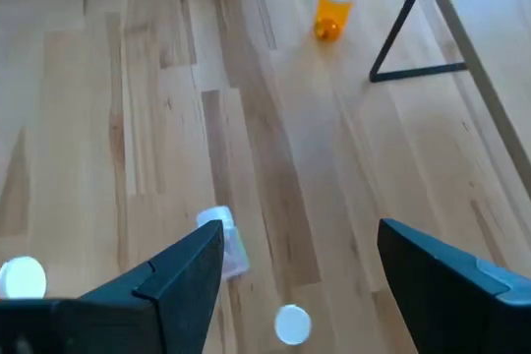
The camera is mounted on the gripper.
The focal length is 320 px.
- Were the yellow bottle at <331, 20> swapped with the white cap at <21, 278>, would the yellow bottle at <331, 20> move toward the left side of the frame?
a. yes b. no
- a
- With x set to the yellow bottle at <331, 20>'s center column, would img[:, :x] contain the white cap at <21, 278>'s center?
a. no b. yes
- b
